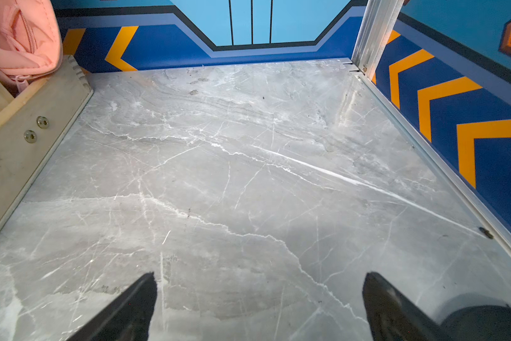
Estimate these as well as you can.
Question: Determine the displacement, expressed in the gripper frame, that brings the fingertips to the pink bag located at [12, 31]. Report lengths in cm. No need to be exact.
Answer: Left: 28 cm / up: 11 cm / forward: 21 cm.

